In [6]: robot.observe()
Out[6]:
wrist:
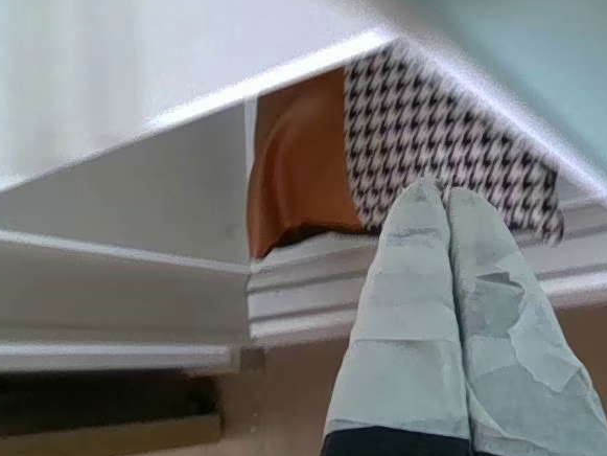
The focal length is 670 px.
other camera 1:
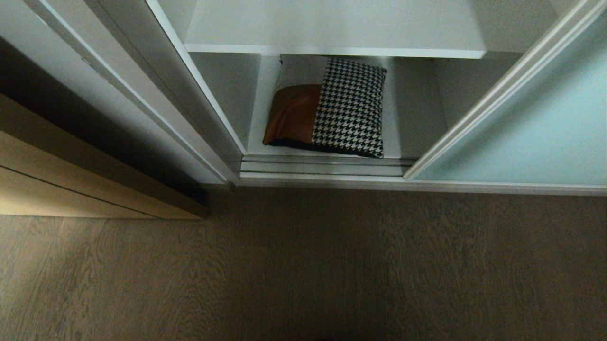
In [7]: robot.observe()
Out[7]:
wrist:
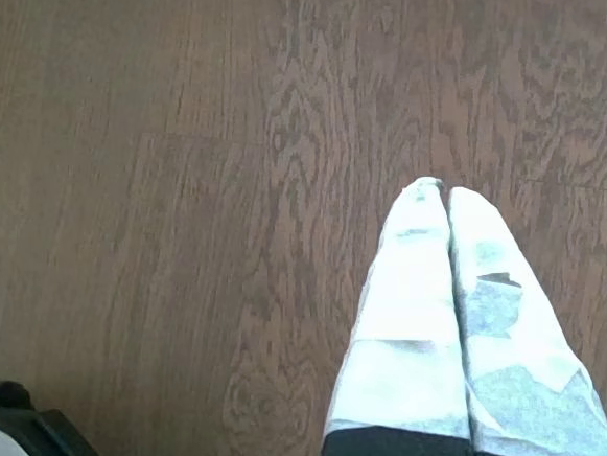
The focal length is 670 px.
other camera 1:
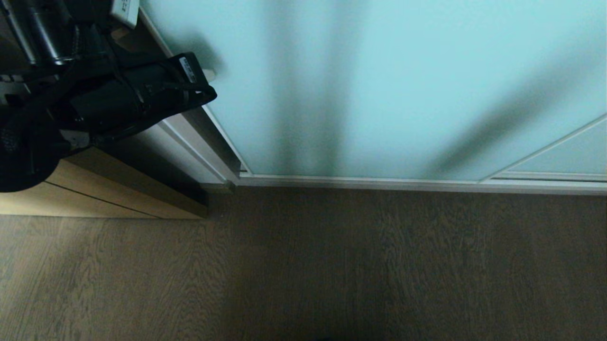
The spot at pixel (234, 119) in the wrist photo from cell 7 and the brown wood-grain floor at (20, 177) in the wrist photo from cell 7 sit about 8.9 inches from each other.
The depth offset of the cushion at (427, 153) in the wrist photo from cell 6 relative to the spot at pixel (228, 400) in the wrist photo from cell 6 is -15.3 inches.
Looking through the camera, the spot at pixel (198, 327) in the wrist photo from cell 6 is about 36.3 inches away.
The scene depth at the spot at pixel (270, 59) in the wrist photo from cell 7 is 28.7 inches.
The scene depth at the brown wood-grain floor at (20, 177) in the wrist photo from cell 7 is 28.5 inches.
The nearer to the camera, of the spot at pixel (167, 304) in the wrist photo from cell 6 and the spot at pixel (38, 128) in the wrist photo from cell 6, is the spot at pixel (38, 128) in the wrist photo from cell 6.
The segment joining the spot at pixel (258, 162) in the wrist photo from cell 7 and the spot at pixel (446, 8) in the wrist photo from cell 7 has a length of 10.4 inches.
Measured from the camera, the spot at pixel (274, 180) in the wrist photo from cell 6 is 33.1 inches away.
